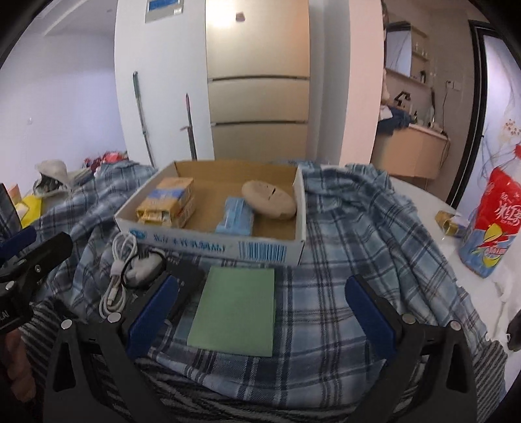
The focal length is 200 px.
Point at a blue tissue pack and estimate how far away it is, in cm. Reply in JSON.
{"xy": [237, 222], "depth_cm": 23.1}
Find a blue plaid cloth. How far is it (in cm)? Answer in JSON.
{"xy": [364, 229], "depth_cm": 25.0}
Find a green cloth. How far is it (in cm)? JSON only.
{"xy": [234, 319], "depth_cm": 15.5}
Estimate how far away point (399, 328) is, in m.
0.06
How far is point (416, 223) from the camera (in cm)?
20.8
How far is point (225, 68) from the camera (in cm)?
77.4
